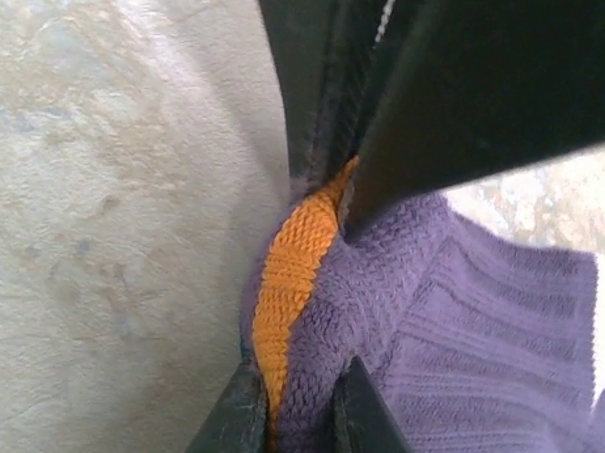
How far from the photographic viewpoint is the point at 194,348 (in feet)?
0.326

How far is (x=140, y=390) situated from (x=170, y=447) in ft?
0.037

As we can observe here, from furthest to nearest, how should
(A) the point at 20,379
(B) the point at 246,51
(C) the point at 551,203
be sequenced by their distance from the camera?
(C) the point at 551,203
(B) the point at 246,51
(A) the point at 20,379

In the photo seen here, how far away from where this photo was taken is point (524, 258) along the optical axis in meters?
0.151

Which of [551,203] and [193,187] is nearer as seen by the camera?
[193,187]

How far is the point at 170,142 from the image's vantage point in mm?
108

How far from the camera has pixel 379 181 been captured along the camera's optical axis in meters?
0.068

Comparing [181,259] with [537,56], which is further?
[181,259]

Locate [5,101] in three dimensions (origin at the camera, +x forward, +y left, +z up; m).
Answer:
(0.091, 0.054, 0.023)

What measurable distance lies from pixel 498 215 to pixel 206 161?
103mm

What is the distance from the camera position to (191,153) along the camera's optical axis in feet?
0.363

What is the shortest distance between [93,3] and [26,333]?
0.069 m

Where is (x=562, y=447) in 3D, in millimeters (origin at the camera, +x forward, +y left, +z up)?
(144, -71, -60)

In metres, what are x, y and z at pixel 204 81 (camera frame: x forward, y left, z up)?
(0.118, 0.023, 0.034)

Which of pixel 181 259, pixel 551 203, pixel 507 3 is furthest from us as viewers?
pixel 551 203

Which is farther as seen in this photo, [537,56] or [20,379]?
[20,379]

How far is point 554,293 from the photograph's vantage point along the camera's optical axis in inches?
6.02

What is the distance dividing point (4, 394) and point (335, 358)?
52mm

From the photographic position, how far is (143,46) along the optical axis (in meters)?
0.111

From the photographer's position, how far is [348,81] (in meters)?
0.064

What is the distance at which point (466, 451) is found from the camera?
0.119m

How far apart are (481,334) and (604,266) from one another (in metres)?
0.098

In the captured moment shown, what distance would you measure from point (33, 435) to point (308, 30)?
0.241 feet
